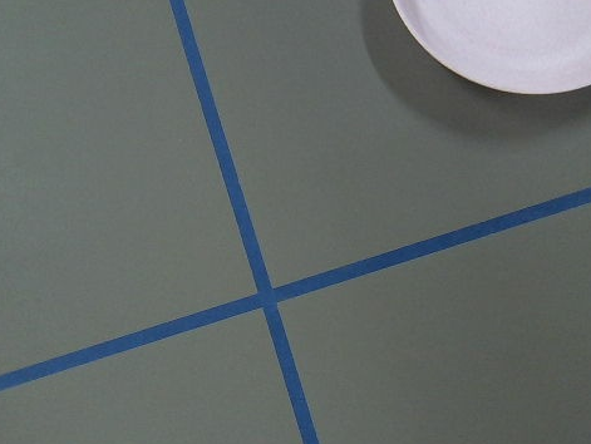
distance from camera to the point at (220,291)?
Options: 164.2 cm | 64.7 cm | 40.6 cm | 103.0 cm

40.6 cm

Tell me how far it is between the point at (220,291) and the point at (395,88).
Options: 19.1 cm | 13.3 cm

19.1 cm

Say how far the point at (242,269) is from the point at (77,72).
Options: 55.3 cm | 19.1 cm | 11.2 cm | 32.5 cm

19.1 cm

